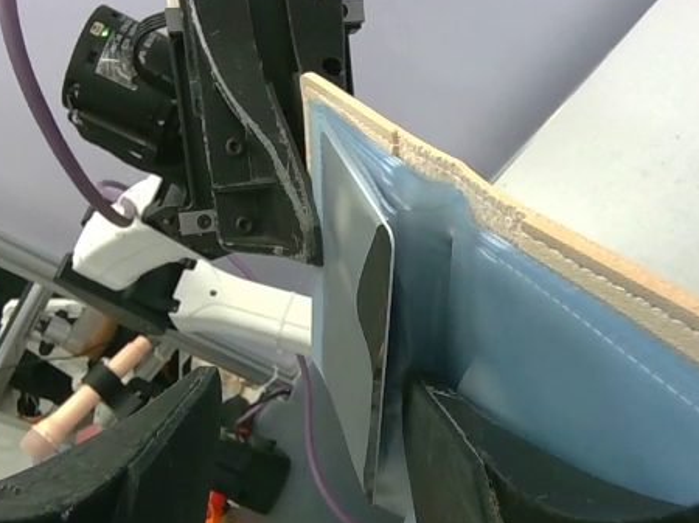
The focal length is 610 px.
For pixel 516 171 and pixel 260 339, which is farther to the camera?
pixel 516 171

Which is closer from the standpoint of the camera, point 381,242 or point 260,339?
point 381,242

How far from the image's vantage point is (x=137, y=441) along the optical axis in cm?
9.1

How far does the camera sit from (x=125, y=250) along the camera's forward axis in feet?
1.617

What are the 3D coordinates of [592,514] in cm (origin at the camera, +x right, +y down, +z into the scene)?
(2.5, 2.6, 6.2)

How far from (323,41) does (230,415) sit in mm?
854

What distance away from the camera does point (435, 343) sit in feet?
0.434

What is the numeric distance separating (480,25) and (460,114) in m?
0.104

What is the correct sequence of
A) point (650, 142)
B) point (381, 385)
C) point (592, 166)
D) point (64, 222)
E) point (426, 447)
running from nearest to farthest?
point (426, 447) < point (381, 385) < point (650, 142) < point (592, 166) < point (64, 222)

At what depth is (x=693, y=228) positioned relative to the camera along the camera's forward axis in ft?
1.824

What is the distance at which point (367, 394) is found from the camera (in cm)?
15.4

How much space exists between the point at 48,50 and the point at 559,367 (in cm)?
69.3

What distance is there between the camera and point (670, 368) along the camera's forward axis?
0.262 feet

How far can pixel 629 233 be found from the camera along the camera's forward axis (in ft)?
1.992

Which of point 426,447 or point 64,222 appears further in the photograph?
point 64,222

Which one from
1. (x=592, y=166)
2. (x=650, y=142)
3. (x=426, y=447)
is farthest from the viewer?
(x=592, y=166)

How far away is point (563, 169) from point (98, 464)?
0.714 meters

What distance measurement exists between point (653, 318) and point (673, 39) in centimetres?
72.9

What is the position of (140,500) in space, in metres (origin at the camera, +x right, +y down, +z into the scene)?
(-0.028, 0.032, 0.078)

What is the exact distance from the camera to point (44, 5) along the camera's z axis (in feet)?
2.042

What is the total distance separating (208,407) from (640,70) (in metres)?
0.724

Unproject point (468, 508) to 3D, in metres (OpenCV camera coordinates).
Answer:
(0.016, 0.034, 0.083)

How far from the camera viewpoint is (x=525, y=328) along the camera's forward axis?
0.103 metres
